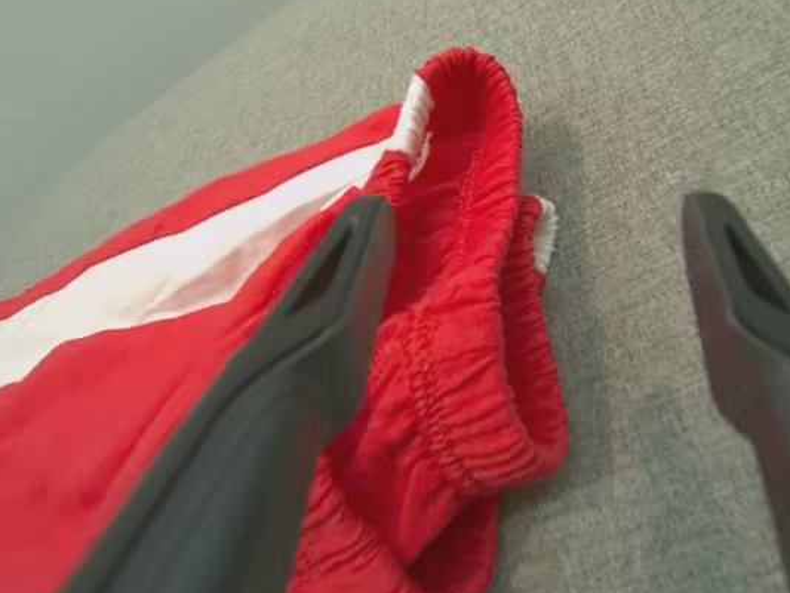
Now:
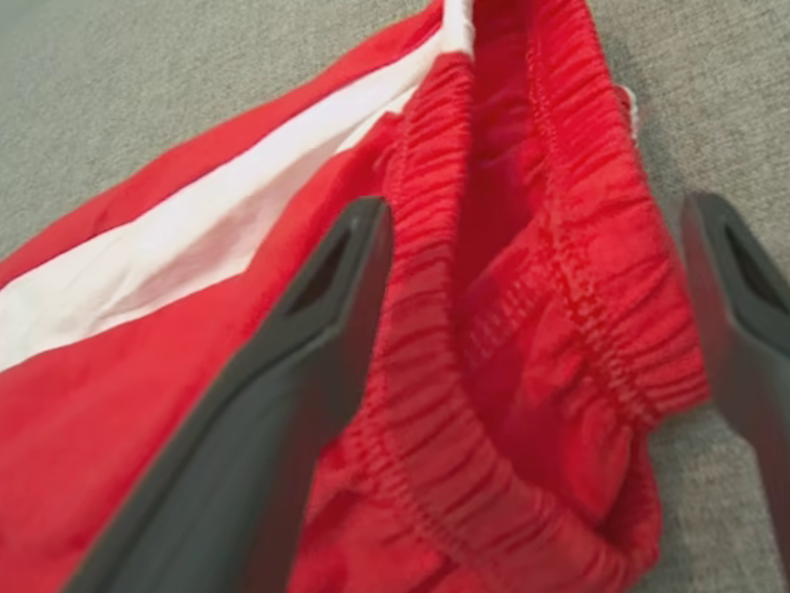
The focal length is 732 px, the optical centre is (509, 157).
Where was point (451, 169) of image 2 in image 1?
hidden
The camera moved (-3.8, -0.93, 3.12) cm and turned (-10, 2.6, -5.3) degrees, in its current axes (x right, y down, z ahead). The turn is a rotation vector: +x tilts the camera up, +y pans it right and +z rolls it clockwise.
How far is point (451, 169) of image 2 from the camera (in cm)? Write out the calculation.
Same point in image 1: hidden, so can't triangulate
Estimated depth ≈ 13.9 cm
